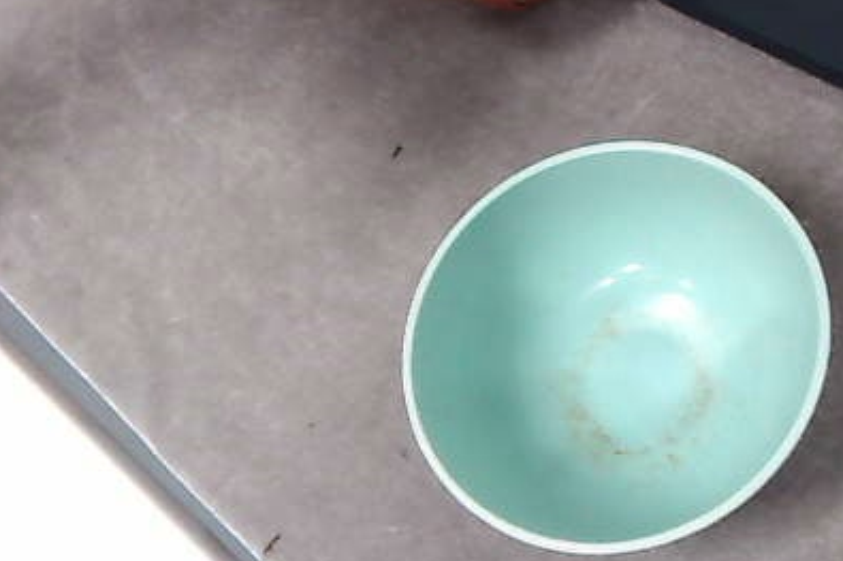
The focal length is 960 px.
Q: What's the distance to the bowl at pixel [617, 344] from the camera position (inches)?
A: ~12.7 inches
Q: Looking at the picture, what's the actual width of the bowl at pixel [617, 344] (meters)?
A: ~0.122 meters
